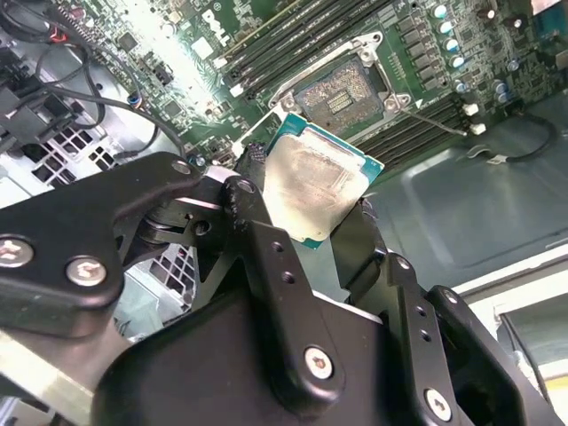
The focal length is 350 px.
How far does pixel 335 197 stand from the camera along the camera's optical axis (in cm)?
14.7

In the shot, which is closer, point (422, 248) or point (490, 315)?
point (422, 248)

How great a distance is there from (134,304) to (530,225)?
321 millimetres

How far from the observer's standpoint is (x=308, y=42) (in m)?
0.266

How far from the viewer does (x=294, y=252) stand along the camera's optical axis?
8.9 cm

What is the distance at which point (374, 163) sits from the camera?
0.466 ft

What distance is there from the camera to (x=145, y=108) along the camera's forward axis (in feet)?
0.982

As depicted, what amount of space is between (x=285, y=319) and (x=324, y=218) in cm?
9.0

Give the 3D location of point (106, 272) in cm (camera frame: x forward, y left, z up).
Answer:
(6.2, 3.1, -1.1)

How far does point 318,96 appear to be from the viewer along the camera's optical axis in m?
0.288

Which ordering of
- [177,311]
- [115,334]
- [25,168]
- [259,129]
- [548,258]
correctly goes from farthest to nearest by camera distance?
1. [177,311]
2. [259,129]
3. [25,168]
4. [548,258]
5. [115,334]

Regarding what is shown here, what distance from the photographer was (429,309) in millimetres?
97

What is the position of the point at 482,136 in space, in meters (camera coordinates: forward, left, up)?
(0.302, -0.173, 0.065)

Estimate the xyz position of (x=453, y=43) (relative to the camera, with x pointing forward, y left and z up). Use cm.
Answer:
(25.8, -12.6, 12.5)

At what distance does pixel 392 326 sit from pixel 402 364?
0.60 inches

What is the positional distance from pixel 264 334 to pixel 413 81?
272 millimetres

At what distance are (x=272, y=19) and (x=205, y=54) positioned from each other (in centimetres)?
6.7

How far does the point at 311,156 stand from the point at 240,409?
98 millimetres

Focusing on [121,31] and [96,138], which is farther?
[96,138]

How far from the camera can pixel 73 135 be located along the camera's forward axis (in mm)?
304

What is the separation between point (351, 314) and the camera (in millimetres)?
88

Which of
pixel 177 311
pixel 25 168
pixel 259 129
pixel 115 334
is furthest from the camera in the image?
pixel 177 311

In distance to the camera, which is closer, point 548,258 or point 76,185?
point 76,185
